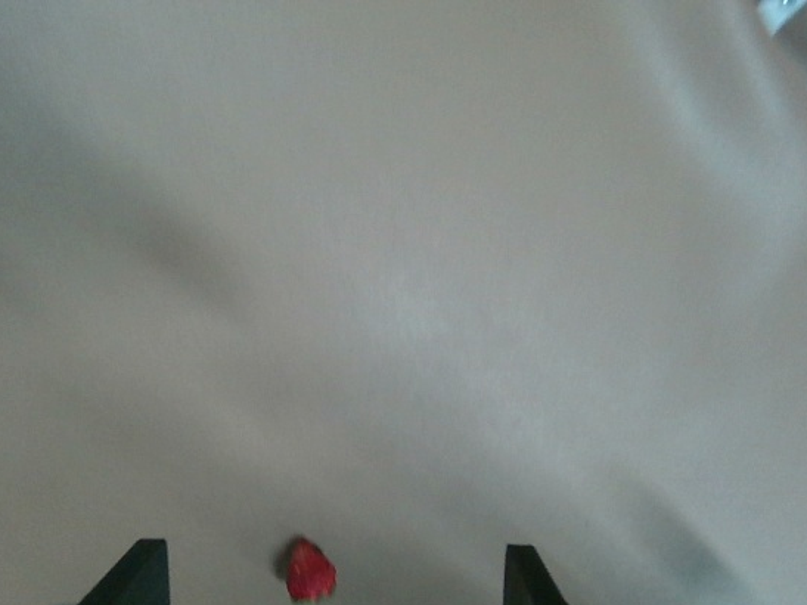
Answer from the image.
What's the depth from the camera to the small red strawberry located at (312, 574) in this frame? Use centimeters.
~35.5 centimeters
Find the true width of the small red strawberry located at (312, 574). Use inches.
~1.2 inches
